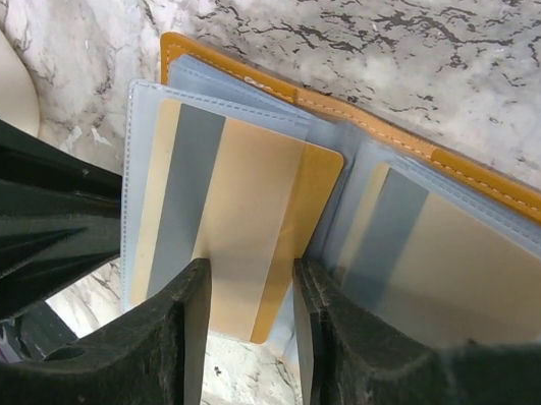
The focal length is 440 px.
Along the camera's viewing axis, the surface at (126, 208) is 0.141 meters out.
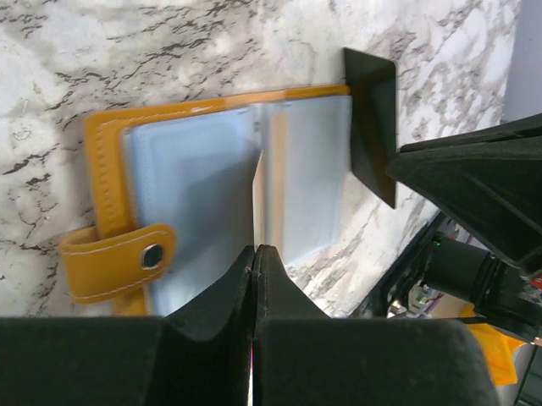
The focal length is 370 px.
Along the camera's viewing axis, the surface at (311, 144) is 0.200 meters out.
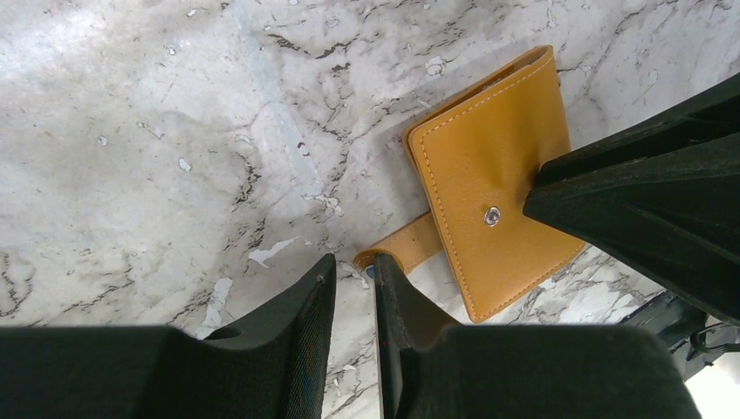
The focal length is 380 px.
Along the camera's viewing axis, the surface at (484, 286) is 0.174 meters out.
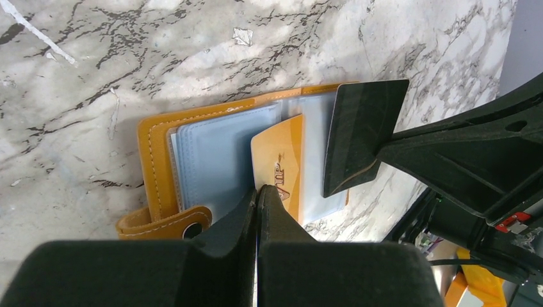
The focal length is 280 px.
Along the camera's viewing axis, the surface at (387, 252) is 0.033 meters out.
